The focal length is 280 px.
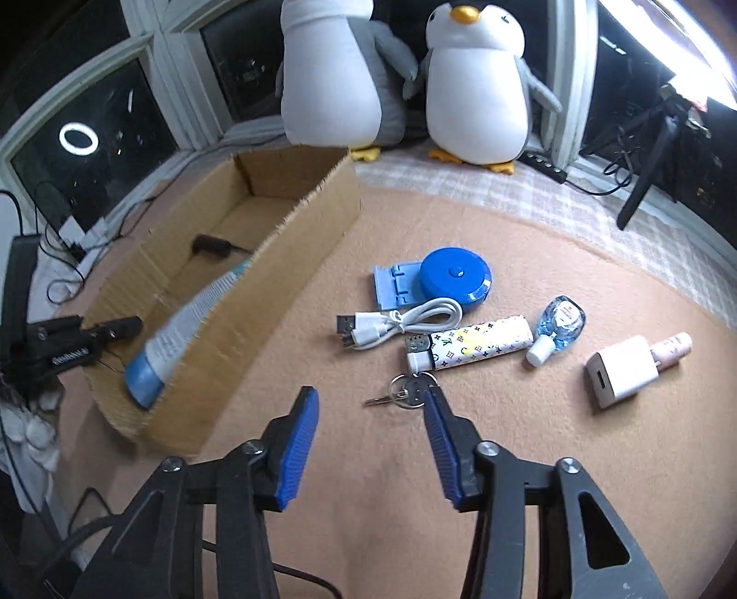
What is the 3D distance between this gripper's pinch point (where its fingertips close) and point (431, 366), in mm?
50

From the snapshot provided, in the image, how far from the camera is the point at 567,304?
0.158 meters

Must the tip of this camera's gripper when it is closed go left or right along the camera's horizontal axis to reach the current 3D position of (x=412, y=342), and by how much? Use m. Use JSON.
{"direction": "right", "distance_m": 0.024}

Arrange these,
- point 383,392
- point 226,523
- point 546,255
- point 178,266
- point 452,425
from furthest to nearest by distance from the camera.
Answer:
point 178,266 > point 546,255 > point 383,392 > point 452,425 > point 226,523

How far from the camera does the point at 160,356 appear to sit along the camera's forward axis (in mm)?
156

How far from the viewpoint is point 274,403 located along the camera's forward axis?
0.171 m

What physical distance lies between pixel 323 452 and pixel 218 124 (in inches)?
27.66

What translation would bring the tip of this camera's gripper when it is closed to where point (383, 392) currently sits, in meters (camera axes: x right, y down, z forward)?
(0.007, 0.007, 0.037)

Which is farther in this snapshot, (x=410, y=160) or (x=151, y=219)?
(x=151, y=219)

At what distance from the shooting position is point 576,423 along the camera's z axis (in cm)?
13.4

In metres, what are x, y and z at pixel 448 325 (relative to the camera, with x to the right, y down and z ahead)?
(0.048, 0.003, 0.171)

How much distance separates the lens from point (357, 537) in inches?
4.83

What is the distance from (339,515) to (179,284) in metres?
0.254

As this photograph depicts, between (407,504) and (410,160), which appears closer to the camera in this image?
(407,504)

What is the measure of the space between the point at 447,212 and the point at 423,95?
0.597 ft

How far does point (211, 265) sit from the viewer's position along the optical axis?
0.805 feet

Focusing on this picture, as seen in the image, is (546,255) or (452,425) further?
(546,255)

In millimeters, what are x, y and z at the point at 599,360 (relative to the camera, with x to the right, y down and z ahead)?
(143, 25, 134)

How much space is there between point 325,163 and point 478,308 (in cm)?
18.0

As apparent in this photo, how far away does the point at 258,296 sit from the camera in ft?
0.534

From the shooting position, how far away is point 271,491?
6.3 centimetres

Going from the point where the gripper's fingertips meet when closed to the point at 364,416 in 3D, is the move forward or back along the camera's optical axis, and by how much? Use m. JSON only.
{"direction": "forward", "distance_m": 0.031}

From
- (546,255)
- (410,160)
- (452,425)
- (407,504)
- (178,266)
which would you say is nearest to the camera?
(452,425)

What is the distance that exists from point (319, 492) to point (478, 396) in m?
0.108

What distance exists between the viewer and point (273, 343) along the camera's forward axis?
19.4 cm

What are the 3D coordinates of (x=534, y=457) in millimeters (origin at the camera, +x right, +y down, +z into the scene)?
(95, 79, 131)

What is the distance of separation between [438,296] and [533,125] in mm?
341
